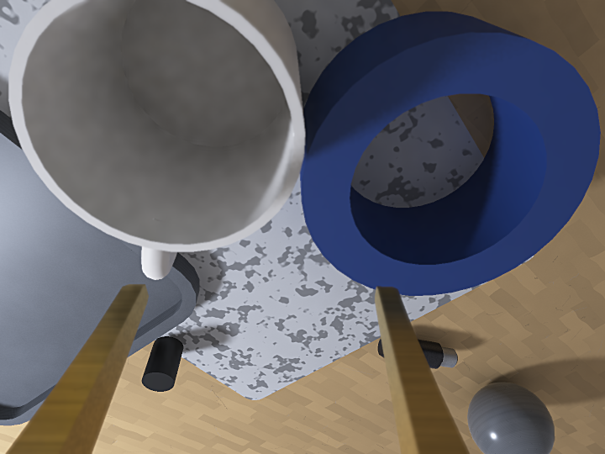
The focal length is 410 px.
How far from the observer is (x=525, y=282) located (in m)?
0.257

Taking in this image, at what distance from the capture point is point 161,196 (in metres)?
0.151

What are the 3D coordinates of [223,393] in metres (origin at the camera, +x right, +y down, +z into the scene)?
(-0.061, 0.128, 0.314)

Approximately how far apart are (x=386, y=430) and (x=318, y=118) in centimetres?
30.0

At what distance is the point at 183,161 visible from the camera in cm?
17.7

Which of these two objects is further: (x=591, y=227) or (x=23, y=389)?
(x=23, y=389)

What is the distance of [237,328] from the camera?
0.272 meters

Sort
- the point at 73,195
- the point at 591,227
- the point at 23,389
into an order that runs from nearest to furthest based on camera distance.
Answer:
the point at 73,195 → the point at 591,227 → the point at 23,389

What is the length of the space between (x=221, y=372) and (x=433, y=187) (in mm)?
198

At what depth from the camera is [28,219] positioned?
21.5 cm

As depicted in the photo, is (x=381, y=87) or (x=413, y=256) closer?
(x=381, y=87)

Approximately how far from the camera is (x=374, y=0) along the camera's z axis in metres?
0.165

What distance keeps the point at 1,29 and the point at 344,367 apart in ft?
0.899

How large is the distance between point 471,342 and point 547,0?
0.213 meters

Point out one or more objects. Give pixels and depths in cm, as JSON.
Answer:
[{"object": "mug", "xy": [162, 118], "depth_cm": 18.6}, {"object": "cap", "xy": [163, 364], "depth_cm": 25.7}, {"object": "ball", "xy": [510, 420], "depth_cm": 27.6}]

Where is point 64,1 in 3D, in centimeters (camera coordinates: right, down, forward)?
(-5.3, -5.1, 9.2)

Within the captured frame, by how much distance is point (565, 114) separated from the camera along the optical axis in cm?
14.5

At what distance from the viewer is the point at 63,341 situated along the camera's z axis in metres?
0.270
